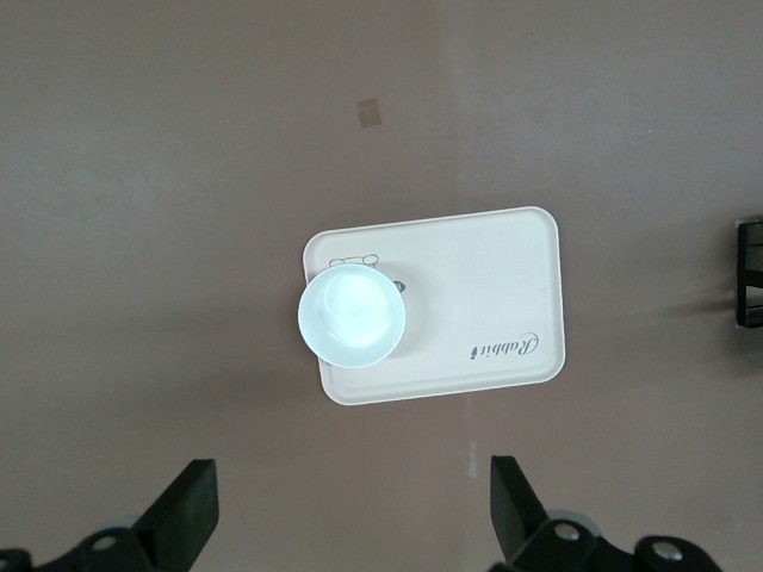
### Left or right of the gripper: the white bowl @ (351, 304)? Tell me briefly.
Left, I think.

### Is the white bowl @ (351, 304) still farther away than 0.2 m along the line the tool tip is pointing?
yes

